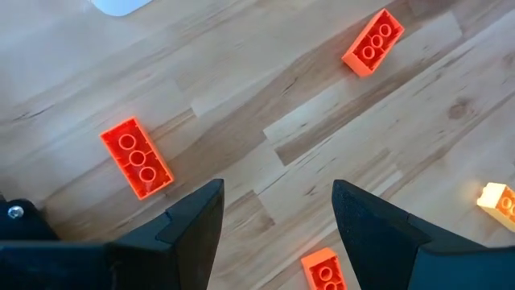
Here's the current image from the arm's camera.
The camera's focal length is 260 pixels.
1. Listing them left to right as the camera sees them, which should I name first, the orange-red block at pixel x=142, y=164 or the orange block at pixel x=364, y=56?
the orange-red block
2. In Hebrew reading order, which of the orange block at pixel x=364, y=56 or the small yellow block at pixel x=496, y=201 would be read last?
the orange block
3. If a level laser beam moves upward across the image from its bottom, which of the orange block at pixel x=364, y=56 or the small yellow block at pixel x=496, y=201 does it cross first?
the small yellow block
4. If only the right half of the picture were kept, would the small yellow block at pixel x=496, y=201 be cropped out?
no
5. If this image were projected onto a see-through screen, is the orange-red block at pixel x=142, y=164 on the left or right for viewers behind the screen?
right
